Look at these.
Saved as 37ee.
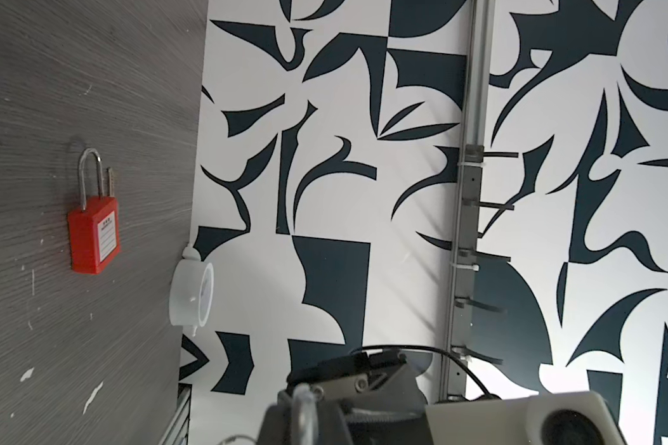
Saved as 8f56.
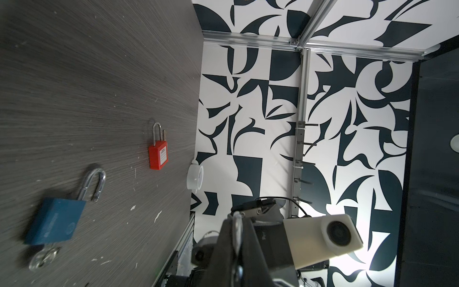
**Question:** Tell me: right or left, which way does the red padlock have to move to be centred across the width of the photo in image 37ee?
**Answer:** Right.

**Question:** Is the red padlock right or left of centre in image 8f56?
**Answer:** Left.

